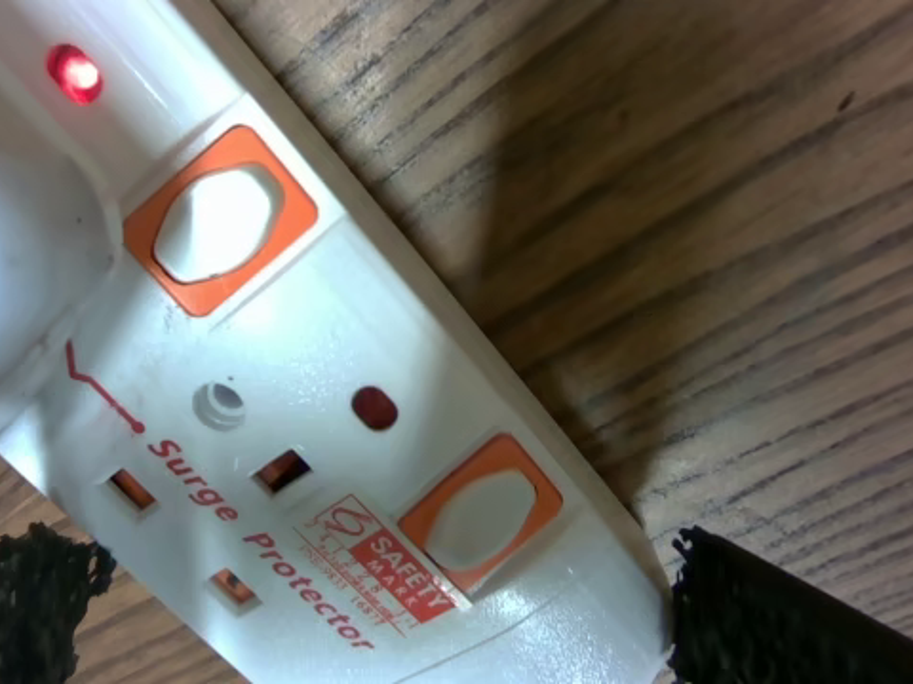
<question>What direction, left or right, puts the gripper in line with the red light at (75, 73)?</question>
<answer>left</answer>
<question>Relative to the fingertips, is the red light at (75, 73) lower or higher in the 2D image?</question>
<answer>higher</answer>
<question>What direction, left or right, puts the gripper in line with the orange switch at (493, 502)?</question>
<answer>right</answer>
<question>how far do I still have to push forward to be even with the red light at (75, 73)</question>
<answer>0.006 metres</answer>
